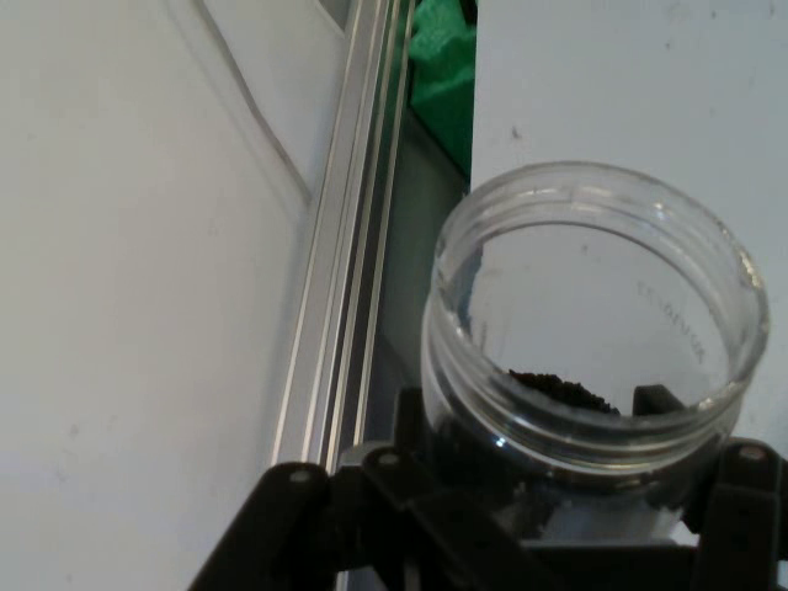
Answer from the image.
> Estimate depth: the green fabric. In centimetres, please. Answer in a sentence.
That's 81 centimetres.
